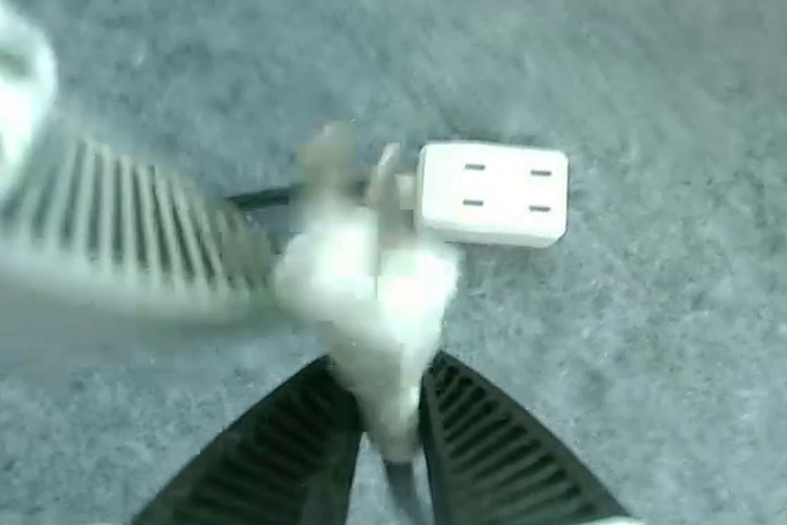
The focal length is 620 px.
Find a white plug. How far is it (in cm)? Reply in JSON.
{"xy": [374, 282], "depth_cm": 10.2}
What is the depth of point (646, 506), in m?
0.199
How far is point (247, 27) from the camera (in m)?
0.216
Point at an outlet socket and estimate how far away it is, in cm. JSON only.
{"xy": [493, 195], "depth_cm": 19.8}
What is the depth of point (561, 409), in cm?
20.2
